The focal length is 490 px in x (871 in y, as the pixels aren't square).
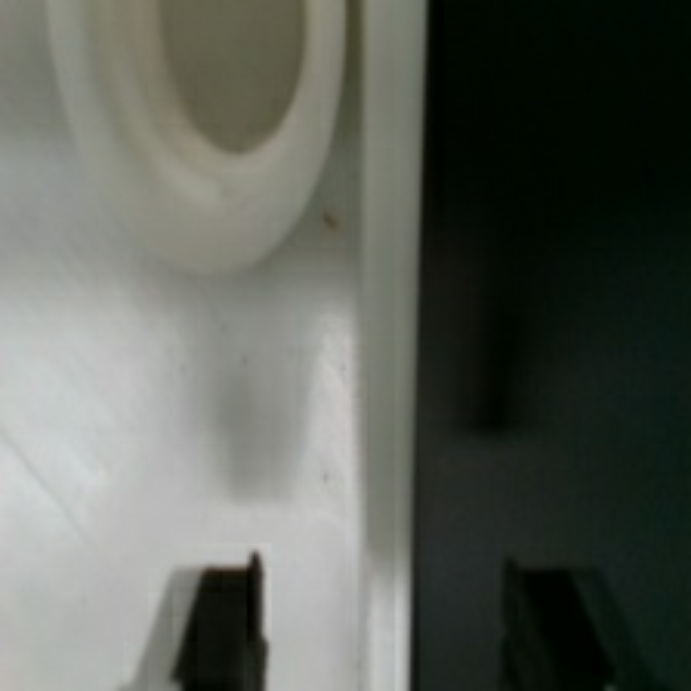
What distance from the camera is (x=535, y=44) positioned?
95mm
